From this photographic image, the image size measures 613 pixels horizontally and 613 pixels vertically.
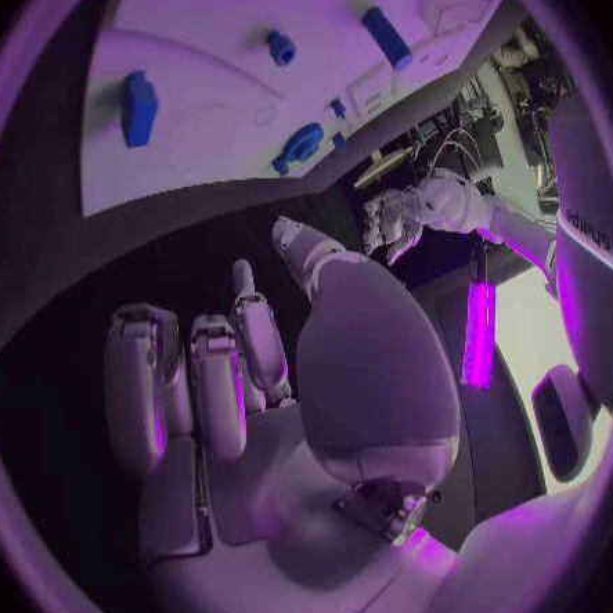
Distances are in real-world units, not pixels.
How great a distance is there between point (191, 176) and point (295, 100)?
4.65 inches

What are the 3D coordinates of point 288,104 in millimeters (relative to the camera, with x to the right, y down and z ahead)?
(-15, -156, 138)

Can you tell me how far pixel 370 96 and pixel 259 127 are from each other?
15.9cm

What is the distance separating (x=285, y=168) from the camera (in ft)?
0.78

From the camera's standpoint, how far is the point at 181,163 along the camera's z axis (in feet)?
0.39

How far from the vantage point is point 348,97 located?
0.17 m

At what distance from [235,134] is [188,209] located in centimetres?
12.0

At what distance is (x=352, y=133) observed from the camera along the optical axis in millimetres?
300

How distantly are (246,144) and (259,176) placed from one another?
0.09m

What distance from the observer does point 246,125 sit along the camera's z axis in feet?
0.44

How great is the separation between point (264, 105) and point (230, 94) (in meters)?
0.04

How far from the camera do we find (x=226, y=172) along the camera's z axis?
0.18 m

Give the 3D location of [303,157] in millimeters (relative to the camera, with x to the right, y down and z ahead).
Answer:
(-2, -167, 227)

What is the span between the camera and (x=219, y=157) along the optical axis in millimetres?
147

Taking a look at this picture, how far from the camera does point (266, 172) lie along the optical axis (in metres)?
0.25

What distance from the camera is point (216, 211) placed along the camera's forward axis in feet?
0.89

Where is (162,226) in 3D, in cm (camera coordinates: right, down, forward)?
(-18.4, -8.1, 18.6)
